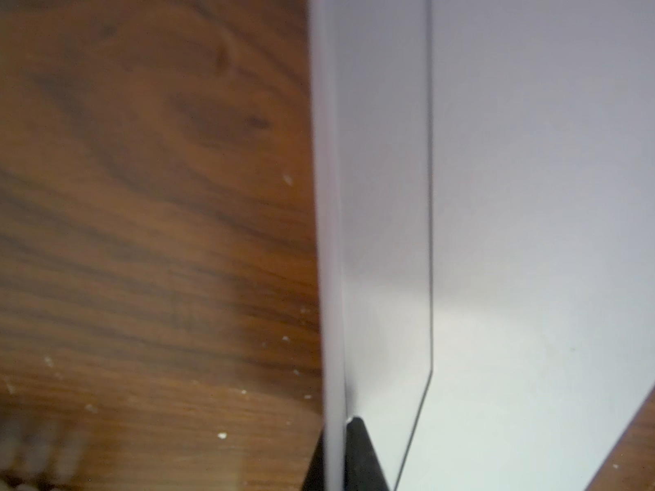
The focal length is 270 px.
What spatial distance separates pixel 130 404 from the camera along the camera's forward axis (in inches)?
3.56

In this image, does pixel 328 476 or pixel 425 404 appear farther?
pixel 425 404

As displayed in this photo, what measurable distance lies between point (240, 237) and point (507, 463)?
14.5 cm

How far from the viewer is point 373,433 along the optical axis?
0.339 ft

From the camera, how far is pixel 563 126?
6.9cm

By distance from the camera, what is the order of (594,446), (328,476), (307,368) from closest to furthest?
(328,476), (307,368), (594,446)

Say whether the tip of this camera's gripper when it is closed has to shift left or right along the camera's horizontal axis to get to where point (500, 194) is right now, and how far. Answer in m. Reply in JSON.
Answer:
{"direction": "right", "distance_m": 0.043}

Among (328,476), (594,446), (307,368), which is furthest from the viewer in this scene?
(594,446)

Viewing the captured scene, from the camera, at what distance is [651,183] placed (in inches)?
2.92

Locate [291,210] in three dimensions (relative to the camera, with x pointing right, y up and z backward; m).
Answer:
(-0.008, 0.007, -0.067)

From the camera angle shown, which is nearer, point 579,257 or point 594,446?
point 579,257

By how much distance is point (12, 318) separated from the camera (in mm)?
76

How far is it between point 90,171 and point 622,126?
12.7 centimetres

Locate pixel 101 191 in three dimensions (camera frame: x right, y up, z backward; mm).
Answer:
(-50, 11, -64)

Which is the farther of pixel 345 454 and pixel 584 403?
pixel 584 403

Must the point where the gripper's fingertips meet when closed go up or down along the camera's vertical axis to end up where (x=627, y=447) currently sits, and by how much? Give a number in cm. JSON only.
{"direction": "down", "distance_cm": 2.7}

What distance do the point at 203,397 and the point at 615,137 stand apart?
0.139 m

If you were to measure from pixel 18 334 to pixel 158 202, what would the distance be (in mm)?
58

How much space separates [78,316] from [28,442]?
6.3 cm

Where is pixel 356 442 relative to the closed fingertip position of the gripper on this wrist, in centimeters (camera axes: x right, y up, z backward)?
(0.4, 0.5, 1.6)

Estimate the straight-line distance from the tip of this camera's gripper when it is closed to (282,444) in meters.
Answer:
0.027

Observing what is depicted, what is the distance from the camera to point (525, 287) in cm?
8.5

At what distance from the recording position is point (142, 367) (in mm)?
84

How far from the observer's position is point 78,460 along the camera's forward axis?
0.332 feet

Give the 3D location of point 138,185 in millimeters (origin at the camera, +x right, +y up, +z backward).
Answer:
(-42, 12, -64)

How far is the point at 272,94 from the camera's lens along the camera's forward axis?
5.8cm
